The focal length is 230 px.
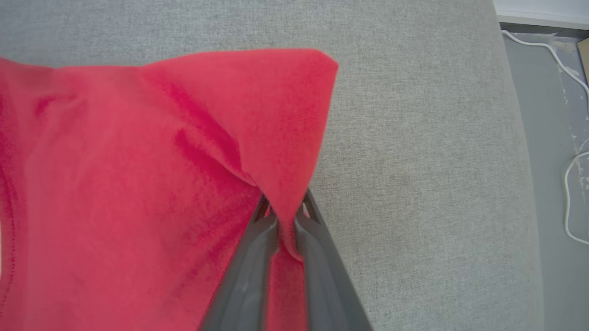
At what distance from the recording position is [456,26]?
0.19m

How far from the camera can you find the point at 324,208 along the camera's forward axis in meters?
0.15

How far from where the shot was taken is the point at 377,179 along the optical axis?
155 millimetres

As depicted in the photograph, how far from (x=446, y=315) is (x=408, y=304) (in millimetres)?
32

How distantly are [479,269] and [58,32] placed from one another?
341mm

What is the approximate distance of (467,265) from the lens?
6.24 inches

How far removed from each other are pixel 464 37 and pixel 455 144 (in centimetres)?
9.9

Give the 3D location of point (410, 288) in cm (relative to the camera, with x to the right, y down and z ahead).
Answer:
(8.0, 8.4, 15.0)

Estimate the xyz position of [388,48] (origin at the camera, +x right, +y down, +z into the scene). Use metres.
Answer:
(0.073, -0.089, 0.170)

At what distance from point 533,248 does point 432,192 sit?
0.11 m

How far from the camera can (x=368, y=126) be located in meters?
0.16

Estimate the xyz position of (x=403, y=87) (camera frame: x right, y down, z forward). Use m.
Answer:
(0.083, -0.058, 0.167)

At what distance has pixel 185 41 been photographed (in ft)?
0.49

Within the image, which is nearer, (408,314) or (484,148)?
(408,314)

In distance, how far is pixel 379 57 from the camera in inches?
6.61

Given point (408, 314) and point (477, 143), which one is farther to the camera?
point (477, 143)

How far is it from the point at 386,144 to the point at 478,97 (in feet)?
0.32

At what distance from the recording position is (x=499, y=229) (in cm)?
16.7

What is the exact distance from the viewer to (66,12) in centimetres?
14.6
